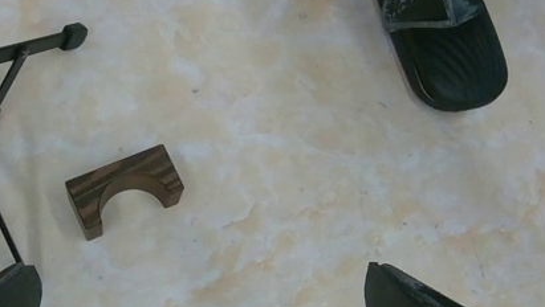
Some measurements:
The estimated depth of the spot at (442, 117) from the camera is 42.0 centimeters.
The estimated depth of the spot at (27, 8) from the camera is 36.7 centimeters.
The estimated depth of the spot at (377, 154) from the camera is 39.4 centimeters.
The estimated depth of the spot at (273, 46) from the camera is 40.5 centimeters.
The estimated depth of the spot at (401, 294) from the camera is 12.6 centimeters.
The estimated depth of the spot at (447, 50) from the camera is 40.4 centimeters.
